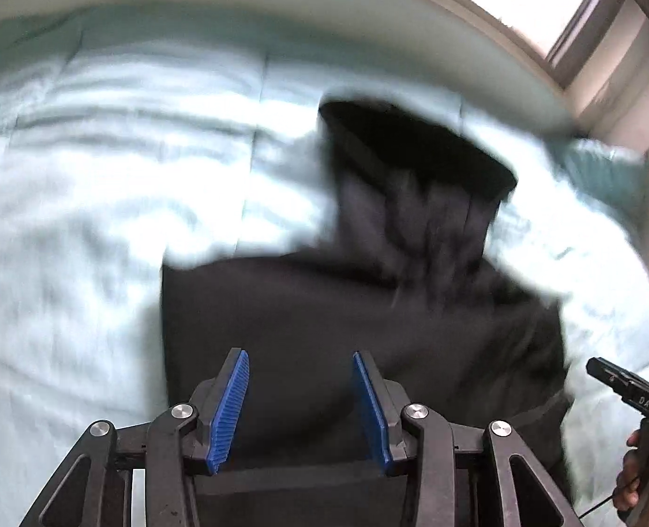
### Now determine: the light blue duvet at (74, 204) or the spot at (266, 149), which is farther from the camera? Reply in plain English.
The spot at (266, 149), it's more distant.

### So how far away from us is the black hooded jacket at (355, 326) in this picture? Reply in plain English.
Looks like 0.204 meters.

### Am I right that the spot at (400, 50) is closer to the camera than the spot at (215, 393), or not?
no

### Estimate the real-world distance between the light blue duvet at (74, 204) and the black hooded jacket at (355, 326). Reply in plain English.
Around 0.275 meters.

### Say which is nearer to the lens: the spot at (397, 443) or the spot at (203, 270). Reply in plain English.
The spot at (397, 443) is in front.

